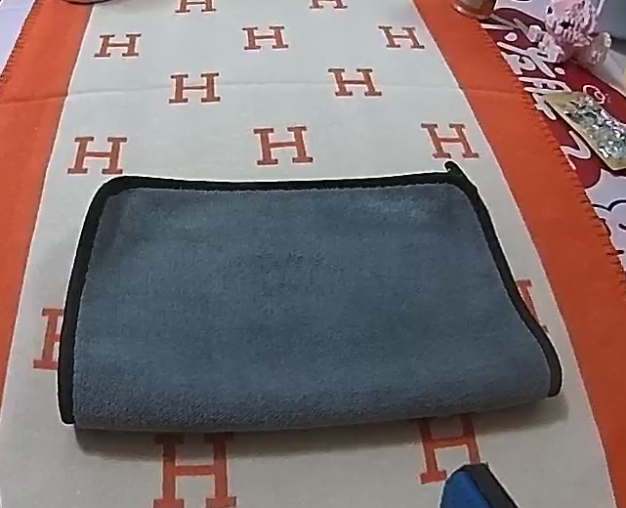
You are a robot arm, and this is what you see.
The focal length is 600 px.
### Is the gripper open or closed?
It can't be told, as only a blue and black tip that may be part of it shows at the bottom edge.

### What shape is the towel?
Roughly rectangular

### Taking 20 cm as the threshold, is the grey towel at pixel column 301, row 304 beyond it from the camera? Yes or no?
yes

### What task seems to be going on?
A cloth seems to be being folded or laid out on a table.

